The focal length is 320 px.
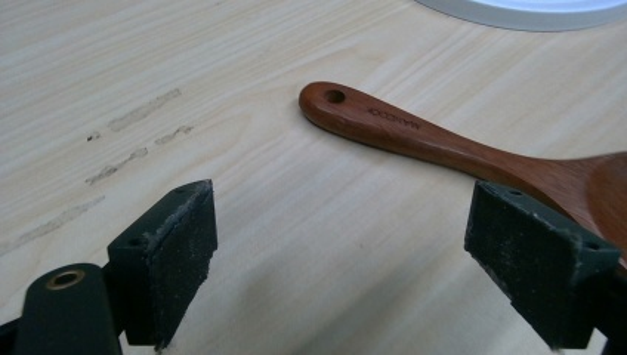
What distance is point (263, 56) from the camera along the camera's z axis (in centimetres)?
18.2

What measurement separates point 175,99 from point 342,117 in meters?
0.088

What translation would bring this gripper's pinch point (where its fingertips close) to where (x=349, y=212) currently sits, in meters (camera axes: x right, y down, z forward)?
(0.005, 0.007, 0.021)

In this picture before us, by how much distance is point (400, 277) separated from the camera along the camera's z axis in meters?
0.122

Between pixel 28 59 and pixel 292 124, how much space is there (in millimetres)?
159

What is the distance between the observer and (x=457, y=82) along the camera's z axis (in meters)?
0.172

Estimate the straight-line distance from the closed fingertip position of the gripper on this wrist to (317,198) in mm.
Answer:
26

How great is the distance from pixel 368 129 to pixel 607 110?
0.127 meters

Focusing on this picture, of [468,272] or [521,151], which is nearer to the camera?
[468,272]

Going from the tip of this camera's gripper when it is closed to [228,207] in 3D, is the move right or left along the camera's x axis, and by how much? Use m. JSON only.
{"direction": "left", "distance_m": 0.046}

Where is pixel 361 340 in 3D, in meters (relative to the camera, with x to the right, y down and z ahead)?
(0.017, 0.057, 0.111)

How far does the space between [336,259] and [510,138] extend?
104 mm

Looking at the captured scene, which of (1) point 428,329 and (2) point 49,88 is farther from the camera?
(2) point 49,88

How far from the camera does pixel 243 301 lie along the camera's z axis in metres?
0.118

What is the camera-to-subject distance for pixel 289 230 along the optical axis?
0.131m

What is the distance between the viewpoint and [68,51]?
18.5 cm

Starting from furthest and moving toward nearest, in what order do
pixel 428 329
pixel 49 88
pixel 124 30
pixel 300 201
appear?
pixel 124 30 → pixel 49 88 → pixel 300 201 → pixel 428 329

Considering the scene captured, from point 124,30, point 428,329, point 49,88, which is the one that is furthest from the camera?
point 124,30

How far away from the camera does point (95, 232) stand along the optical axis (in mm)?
130

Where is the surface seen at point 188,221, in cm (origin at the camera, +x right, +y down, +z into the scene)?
(-3.1, 1.1, 7.9)

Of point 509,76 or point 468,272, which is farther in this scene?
point 509,76

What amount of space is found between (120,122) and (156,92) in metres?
0.024

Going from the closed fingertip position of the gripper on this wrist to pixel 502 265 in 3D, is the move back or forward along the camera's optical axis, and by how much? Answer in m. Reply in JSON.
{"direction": "back", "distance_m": 0.032}

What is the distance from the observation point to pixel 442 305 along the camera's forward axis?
0.116 meters

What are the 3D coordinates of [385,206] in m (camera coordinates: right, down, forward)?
(0.030, 0.012, 0.136)

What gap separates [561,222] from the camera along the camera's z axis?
0.229 feet
